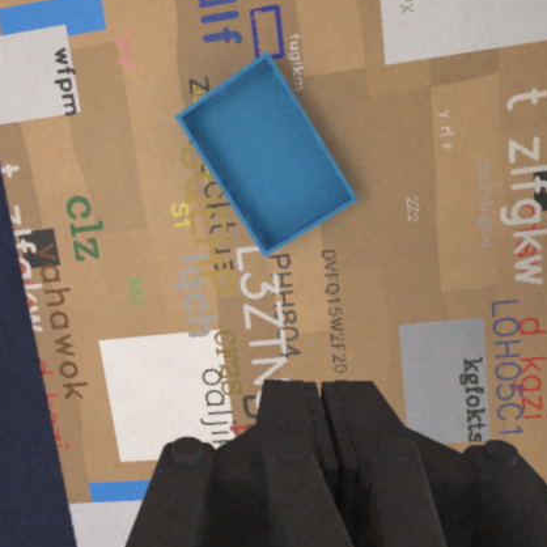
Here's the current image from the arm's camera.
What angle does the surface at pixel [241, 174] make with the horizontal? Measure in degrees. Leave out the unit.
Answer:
0
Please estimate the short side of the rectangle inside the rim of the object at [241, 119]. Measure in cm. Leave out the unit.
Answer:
5.1
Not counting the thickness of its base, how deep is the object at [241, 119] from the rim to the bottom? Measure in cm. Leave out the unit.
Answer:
1.9
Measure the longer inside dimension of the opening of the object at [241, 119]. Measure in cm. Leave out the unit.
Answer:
8.0
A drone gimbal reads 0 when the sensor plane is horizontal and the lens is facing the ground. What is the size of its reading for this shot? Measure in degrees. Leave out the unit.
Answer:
12
